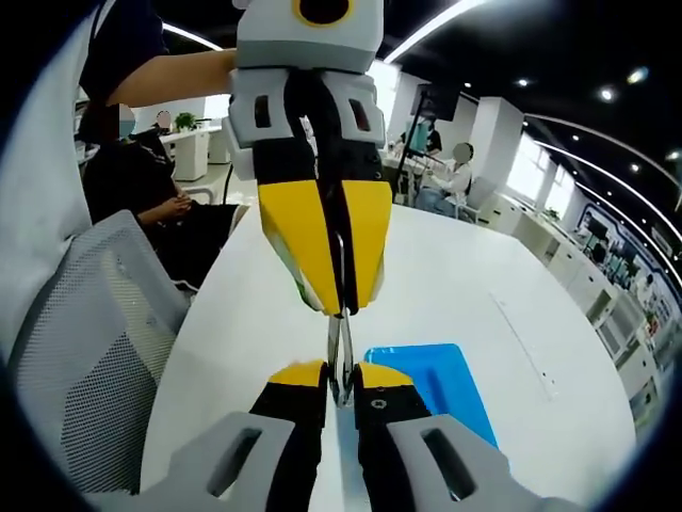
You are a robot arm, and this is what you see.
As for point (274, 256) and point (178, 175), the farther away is point (178, 175).
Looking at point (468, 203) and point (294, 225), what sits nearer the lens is point (294, 225).
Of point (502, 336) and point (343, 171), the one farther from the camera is point (502, 336).
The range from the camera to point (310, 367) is 9 cm.
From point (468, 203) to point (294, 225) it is 254 cm.
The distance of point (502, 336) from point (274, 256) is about 45 cm.
